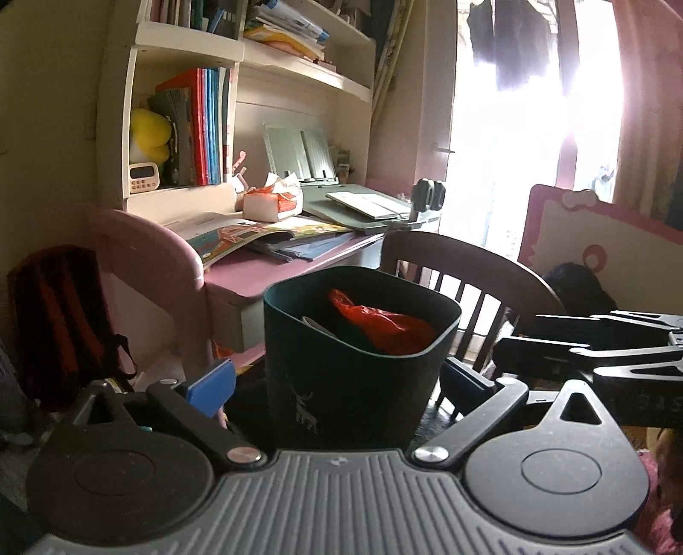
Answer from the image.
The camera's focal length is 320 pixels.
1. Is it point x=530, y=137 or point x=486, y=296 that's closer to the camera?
Point x=486, y=296
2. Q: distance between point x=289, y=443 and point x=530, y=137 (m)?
1.650 m
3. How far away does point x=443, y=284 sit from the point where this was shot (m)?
0.723 m
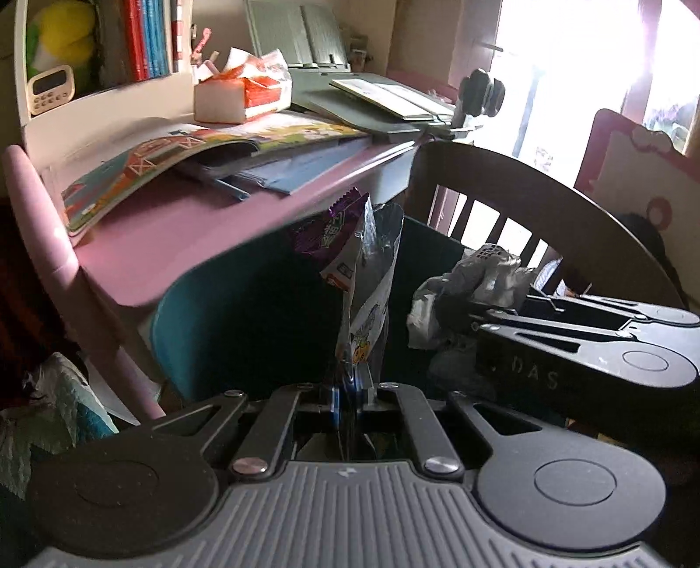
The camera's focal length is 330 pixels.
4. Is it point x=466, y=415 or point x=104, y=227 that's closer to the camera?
Point x=466, y=415
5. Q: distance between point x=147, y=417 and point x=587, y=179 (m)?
1.204 m
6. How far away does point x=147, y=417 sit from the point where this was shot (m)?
0.305 m
